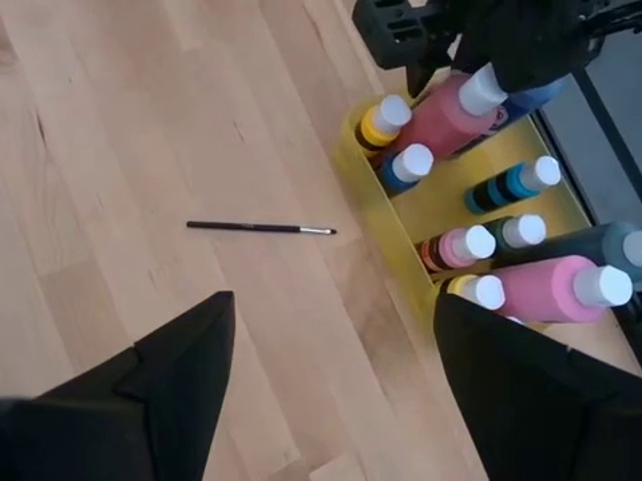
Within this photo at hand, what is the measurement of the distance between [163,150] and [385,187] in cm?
20.6

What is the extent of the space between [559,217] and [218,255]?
358mm

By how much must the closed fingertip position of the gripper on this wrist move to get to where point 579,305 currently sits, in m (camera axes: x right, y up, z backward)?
(0.179, -0.028, -0.207)

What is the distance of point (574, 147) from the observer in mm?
1660

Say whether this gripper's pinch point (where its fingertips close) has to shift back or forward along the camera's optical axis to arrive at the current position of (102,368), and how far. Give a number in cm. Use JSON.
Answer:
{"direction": "back", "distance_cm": 4.4}

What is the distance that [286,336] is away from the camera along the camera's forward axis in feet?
1.299

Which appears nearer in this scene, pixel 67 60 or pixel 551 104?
pixel 67 60

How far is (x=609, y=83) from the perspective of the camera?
1767 mm

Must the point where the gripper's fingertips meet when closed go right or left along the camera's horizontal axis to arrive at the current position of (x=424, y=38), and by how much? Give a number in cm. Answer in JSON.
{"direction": "right", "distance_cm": 6.5}

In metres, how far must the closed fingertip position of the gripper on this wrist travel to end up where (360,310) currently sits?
0.316

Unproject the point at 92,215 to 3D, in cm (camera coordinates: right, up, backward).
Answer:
(-19.9, 2.2, -36.7)

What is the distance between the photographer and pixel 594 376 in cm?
6.7

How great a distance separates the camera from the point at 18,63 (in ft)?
1.217

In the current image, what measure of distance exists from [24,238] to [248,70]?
258mm

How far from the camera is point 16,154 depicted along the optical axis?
0.358 metres

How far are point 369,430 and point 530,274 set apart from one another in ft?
0.650

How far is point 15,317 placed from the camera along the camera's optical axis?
1.103ft

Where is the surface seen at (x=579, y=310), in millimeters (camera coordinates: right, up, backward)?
(184, -50, -317)

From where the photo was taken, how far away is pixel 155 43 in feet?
1.347

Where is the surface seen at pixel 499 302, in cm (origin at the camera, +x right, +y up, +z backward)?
(13.9, -4.9, -34.6)

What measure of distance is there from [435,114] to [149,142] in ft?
0.828

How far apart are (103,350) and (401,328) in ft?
0.887

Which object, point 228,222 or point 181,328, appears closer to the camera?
point 181,328

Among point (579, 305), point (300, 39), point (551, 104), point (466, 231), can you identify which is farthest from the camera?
point (551, 104)

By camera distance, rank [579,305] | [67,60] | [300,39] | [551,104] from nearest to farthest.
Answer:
[579,305]
[67,60]
[300,39]
[551,104]

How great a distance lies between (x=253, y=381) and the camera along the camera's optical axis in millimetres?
380
